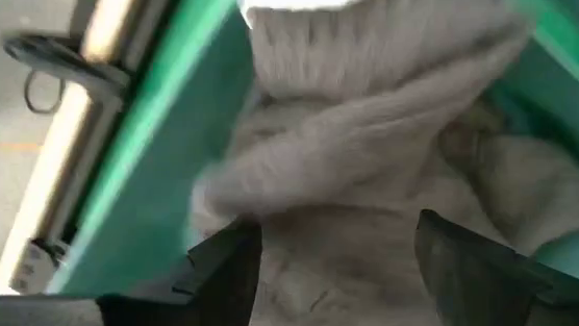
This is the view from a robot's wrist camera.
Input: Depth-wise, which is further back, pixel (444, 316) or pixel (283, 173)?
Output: In terms of distance to the camera, between pixel (444, 316) and pixel (283, 173) the larger belongs to pixel (283, 173).
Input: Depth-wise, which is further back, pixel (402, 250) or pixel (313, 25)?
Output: In terms of distance to the camera, between pixel (402, 250) and pixel (313, 25) the larger belongs to pixel (402, 250).
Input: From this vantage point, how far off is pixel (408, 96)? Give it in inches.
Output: The image puts pixel (408, 96) at a depth of 3.6 inches.
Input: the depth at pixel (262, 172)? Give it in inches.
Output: From the viewpoint of this photo, pixel (262, 172) is 4.2 inches away.
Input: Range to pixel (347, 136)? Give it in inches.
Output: In this image, the depth of pixel (347, 136) is roughly 3.9 inches.
